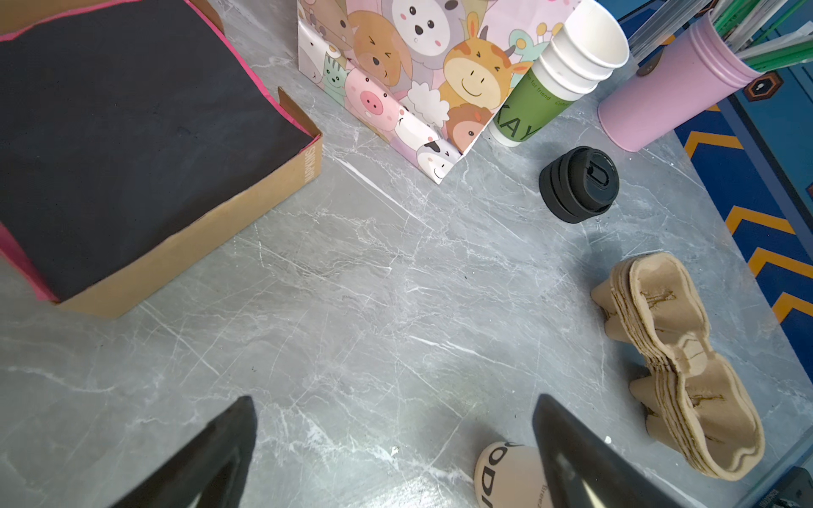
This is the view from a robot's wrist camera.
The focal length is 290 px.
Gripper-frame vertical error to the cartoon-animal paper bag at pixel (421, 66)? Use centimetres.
up by 10.9 cm
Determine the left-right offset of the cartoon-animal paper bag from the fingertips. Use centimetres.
right by 2.1 cm
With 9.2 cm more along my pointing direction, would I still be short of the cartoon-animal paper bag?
yep
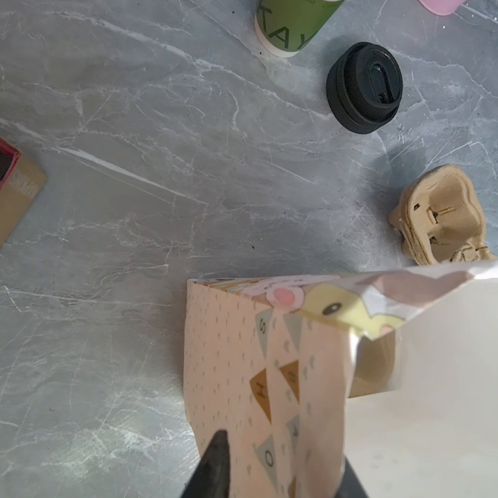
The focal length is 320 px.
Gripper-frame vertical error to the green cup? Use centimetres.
up by 15.1 cm
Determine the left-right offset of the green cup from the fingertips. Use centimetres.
right by 1.9 cm
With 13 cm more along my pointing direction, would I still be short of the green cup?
yep
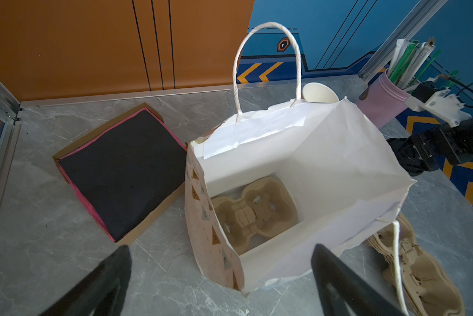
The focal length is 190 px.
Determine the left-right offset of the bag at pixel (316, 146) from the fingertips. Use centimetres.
right by 15.0 cm
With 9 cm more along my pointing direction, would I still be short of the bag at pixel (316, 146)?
yep
